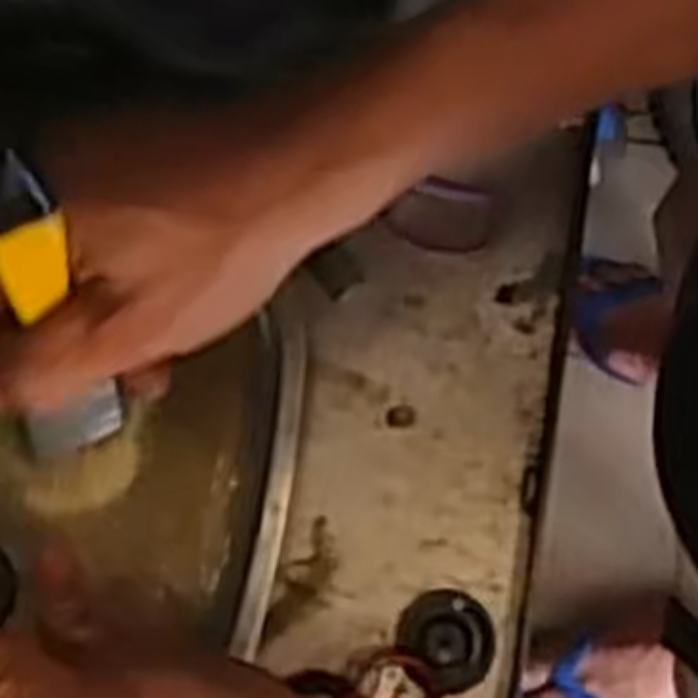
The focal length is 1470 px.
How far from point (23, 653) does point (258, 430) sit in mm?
166

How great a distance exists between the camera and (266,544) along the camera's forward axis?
0.57 metres

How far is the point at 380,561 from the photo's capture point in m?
0.59

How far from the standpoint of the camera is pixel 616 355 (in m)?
1.40

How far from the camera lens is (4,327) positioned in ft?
1.47

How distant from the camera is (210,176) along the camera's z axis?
42.8 cm

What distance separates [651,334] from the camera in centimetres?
140.2

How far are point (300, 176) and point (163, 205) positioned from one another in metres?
0.04

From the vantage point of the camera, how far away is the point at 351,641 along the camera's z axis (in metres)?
0.59

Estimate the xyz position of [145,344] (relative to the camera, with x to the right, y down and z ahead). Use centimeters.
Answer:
(-6.1, -0.2, 44.5)

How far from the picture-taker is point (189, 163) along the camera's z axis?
1.419ft

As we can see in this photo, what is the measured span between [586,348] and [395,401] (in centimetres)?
83.8

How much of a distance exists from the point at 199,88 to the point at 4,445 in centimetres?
16.0

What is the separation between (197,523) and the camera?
0.60 metres

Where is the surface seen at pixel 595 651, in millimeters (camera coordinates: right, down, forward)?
(227, 275, 1372)

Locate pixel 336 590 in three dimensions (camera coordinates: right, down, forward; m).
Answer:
(-0.005, 0.094, 0.592)
